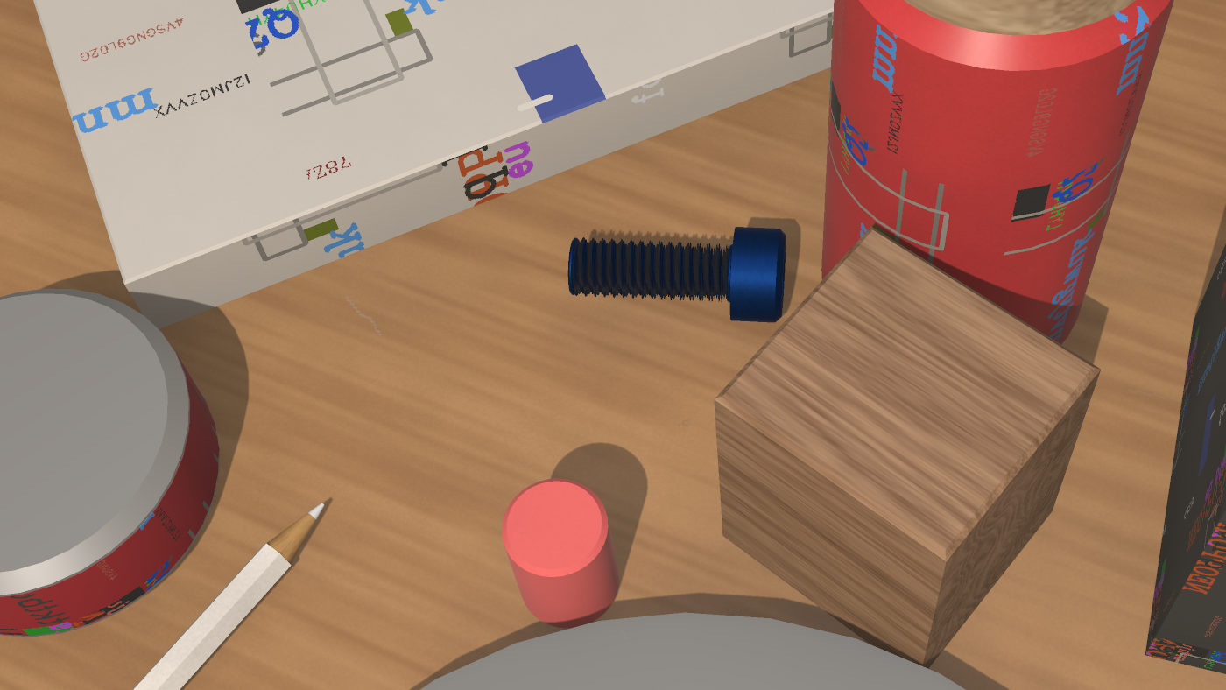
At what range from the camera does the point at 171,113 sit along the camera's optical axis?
0.472 meters

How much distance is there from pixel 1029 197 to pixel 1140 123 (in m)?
0.134

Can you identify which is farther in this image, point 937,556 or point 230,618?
point 230,618

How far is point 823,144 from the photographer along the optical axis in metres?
0.480

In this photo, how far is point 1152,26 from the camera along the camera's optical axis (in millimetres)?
327

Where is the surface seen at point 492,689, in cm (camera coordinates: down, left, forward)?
(8.0, 2.8, 39.4)

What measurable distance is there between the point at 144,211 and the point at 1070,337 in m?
0.248

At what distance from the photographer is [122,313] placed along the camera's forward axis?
0.430 m

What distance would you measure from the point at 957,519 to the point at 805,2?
188 mm

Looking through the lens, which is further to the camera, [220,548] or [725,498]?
[220,548]

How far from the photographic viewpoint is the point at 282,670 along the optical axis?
415 mm

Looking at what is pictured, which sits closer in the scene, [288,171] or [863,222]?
[863,222]

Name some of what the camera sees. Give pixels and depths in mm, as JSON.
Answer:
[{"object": "cylinder", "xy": [561, 552], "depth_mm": 386}, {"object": "bolt", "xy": [688, 271], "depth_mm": 443}]

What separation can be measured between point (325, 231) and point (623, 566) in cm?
12.5

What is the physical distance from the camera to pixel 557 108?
462 mm

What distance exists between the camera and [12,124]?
0.508 m

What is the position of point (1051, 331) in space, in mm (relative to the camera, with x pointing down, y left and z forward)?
(-3, -108, 419)

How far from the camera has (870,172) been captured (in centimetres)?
37.3
